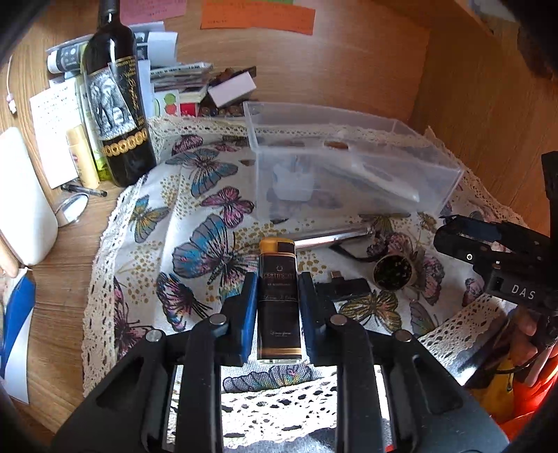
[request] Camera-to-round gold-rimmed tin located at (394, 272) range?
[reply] 14.8 cm
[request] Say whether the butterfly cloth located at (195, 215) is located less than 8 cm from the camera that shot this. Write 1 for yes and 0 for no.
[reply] 0
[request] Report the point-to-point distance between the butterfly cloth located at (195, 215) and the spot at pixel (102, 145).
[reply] 15.9 cm
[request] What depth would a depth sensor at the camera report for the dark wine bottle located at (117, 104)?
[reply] 15.4 cm
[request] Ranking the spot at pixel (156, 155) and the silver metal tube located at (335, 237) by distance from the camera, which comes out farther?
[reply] The spot at pixel (156, 155)
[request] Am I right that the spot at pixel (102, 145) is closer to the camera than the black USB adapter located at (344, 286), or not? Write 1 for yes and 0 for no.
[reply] 0
